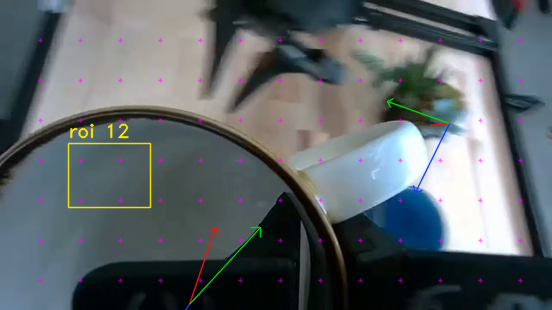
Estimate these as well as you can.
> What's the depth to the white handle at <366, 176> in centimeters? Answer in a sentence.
It's 8.9 centimeters away.
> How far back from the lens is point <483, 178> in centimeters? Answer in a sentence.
I'd say 47.2 centimeters.
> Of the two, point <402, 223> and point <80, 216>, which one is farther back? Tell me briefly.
Looks like point <402, 223>.
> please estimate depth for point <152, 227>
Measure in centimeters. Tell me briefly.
About 12.8 centimeters from the camera.
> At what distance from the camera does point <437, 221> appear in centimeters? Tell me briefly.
Maybe 30.1 centimeters.
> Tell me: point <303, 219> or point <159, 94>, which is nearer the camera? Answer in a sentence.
The closer one is point <303, 219>.
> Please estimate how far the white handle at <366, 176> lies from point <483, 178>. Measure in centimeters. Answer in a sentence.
I get 49.9 centimeters.
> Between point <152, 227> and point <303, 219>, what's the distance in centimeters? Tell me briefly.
About 8.2 centimeters, straight-line.
